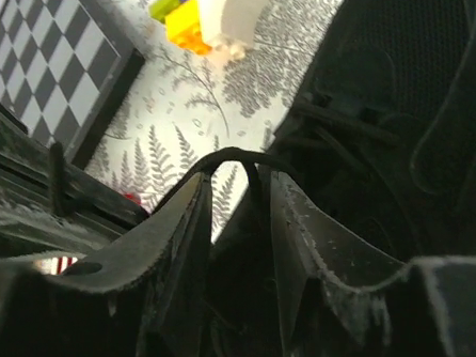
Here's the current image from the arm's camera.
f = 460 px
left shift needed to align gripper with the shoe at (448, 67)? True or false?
False
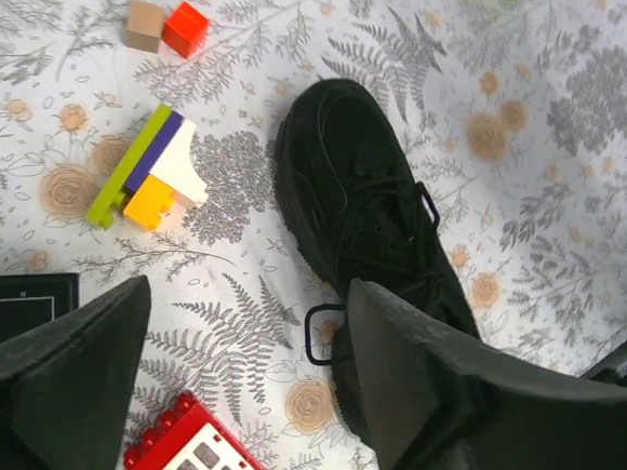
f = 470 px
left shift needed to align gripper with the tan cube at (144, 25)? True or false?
True
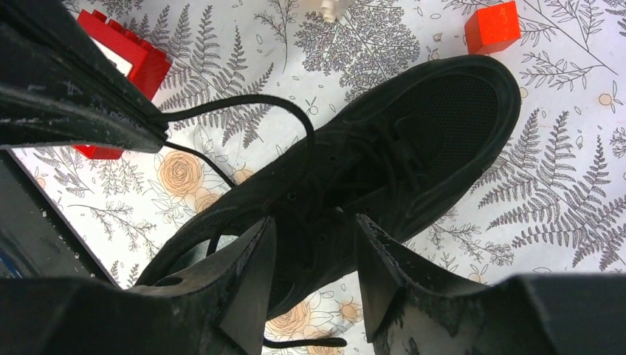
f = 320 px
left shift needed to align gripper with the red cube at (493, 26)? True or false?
False
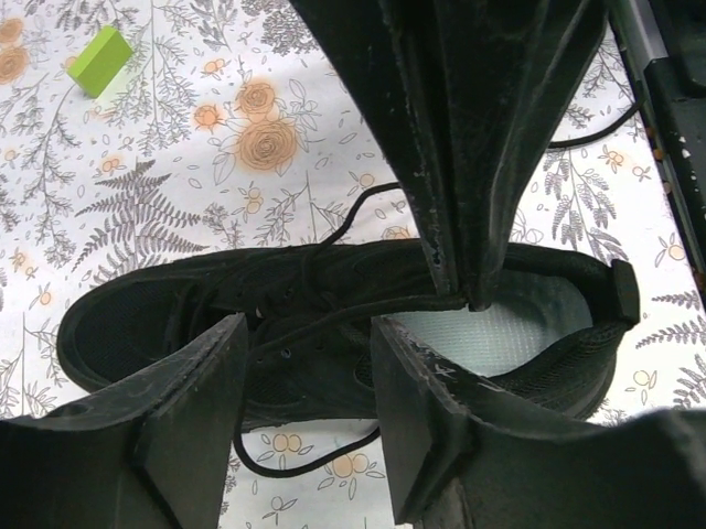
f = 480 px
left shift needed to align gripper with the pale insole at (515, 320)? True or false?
False
